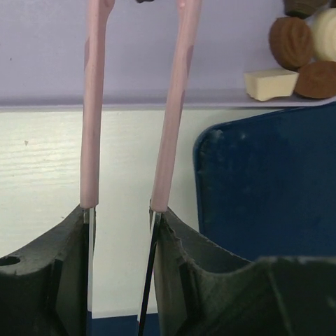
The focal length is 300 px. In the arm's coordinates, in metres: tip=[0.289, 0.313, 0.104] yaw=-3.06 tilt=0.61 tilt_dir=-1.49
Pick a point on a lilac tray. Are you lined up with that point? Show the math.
Lilac tray: at (12, 77)
Spot straight below the gripper: (122, 156)
Gap right in the image ≈ -0.082 m
Gap up in the image ≈ 0.060 m
Image right, in the arm's axes = (cos(yaw), sin(yaw)) = (cos(-3.06), sin(-3.06)) = (-0.997, -0.082)
Image up, in the arm's axes = (-sin(yaw), cos(yaw)) = (0.082, -0.997)
Move = gap right × image right + gap up × image up = -0.082 × (-0.997, -0.082) + 0.060 × (0.082, -0.997) = (0.087, -0.053) m
Target = tip + move = (0.289, 0.313) + (0.087, -0.053) = (0.376, 0.260) m
Distance to move = √(0.087² + (-0.053)²) = 0.102 m
Lined up (within 0.02 m)? 0.102 ≥ 0.02, so no
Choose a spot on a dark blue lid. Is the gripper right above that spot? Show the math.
Dark blue lid: at (313, 182)
Spot straight below the gripper: (122, 156)
Gap right in the image ≈ 0.153 m
Gap up in the image ≈ -0.020 m
Image right, in the arm's axes = (cos(yaw), sin(yaw)) = (cos(-3.06), sin(-3.06)) = (-0.997, -0.082)
Image up, in the arm's axes = (-sin(yaw), cos(yaw)) = (0.082, -0.997)
Move = gap right × image right + gap up × image up = 0.153 × (-0.997, -0.082) + (-0.020) × (0.082, -0.997) = (-0.154, 0.007) m
Target = tip + move = (0.289, 0.313) + (-0.154, 0.007) = (0.135, 0.320) m
Distance to move = √((-0.154)² + 0.007²) = 0.154 m
Lined up (within 0.02 m)? 0.154 ≥ 0.02, so no
